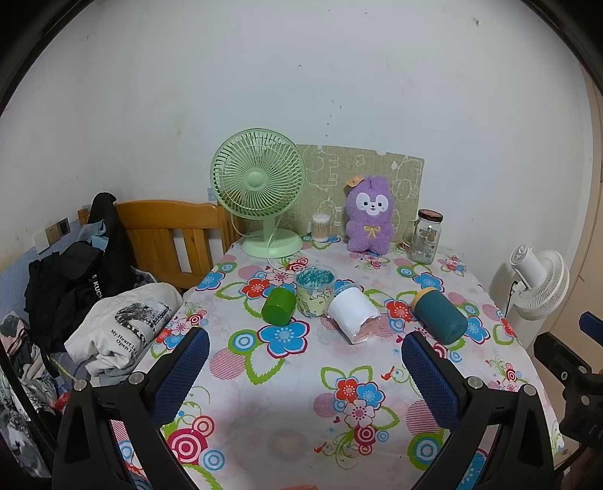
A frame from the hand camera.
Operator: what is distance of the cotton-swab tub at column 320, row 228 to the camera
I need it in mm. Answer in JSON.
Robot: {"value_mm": 692}
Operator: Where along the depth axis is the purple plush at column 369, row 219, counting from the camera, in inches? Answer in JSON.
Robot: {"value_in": 23.9}
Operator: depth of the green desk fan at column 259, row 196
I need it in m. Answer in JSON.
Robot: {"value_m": 0.496}
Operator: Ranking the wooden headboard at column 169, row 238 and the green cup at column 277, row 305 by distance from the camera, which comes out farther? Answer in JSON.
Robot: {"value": "wooden headboard"}
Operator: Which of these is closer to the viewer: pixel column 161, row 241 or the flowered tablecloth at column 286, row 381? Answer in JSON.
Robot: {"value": "flowered tablecloth at column 286, row 381"}
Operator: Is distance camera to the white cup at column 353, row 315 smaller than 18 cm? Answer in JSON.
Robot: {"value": false}
